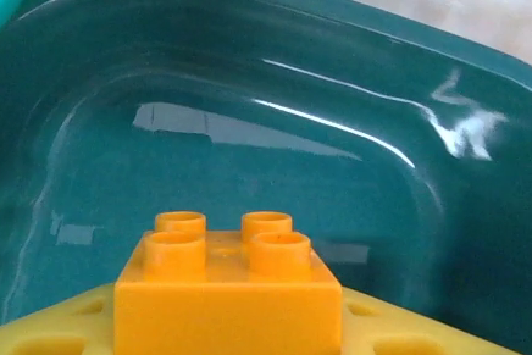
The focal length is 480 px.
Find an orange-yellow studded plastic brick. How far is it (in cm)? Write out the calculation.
Position in the image: (228, 315)
Edge pixels: (115, 318), (341, 318)
Apparent span = 341 - 115 = 226 px
Actual span ≈ 3.0 cm
Depth = focal length · actual span / apparent span = 480 · 3.0 / 226 = 6.4 cm
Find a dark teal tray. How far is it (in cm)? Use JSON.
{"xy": [155, 82], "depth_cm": 15.6}
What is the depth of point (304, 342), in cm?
6.3
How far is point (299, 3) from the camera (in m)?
0.105
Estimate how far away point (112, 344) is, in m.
0.067
